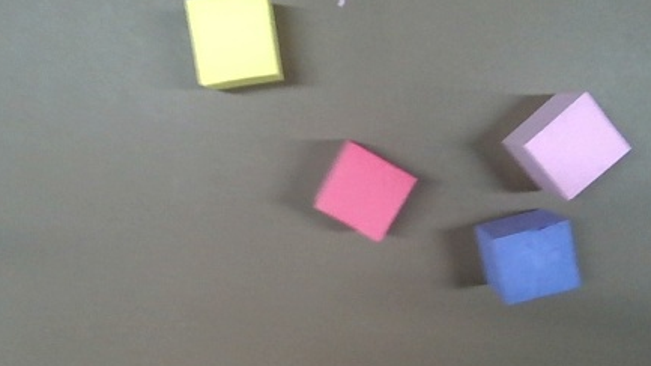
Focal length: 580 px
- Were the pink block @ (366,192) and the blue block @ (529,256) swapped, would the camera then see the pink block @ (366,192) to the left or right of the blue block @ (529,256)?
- right
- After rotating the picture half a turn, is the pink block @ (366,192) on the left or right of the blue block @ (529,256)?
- right
